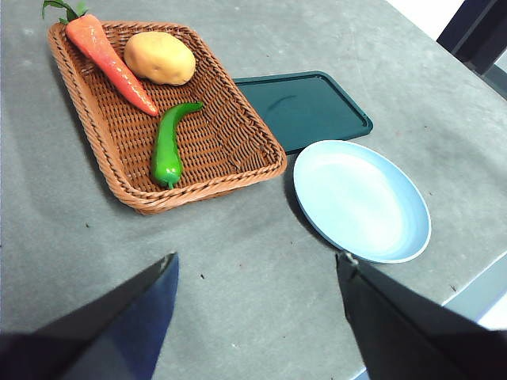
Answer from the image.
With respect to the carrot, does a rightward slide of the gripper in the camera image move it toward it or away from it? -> away from it
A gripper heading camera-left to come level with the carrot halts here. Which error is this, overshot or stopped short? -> stopped short
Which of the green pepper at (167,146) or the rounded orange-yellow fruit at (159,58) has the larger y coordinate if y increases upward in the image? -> the rounded orange-yellow fruit
